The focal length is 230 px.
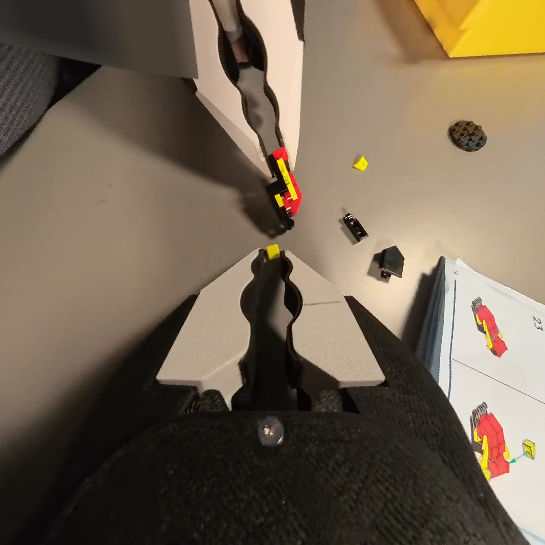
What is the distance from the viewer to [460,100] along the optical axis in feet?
0.725

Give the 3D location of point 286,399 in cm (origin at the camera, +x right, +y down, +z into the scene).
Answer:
(0.8, 7.3, 13.1)

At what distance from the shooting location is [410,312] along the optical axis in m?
0.154

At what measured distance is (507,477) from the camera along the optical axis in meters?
0.113

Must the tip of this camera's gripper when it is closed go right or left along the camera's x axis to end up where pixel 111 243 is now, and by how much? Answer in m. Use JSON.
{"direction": "left", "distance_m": 0.104}

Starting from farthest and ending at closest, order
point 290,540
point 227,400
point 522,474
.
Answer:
point 522,474, point 227,400, point 290,540

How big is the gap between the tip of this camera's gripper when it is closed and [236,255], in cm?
2.4

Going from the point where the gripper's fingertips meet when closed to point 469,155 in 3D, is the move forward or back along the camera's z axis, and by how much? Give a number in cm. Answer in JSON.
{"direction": "forward", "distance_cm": 4.8}

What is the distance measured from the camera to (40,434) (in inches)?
4.55

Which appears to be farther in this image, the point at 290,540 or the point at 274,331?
the point at 274,331

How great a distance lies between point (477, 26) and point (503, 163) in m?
0.130

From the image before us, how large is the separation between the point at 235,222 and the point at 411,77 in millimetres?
234

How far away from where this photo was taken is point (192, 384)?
0.209 feet

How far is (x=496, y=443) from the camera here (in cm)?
11.4

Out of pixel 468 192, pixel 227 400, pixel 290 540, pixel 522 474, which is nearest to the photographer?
pixel 290 540

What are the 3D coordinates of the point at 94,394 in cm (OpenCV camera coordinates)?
(-9.6, 6.6, 12.3)

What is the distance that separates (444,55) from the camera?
240 millimetres

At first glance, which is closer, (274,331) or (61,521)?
(61,521)

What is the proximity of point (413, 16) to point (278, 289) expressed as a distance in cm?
35.0

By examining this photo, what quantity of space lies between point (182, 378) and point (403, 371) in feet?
0.208

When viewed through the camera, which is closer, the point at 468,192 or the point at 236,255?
the point at 236,255

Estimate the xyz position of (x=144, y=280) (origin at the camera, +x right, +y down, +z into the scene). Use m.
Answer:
(-0.081, 0.005, 0.144)

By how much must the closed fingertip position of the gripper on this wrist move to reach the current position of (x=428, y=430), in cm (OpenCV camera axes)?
(3.7, 5.1, -10.0)

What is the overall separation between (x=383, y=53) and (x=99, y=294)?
33.3 centimetres

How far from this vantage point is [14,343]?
0.126 metres

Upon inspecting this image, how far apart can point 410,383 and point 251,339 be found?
48 mm

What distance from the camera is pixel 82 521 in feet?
0.128
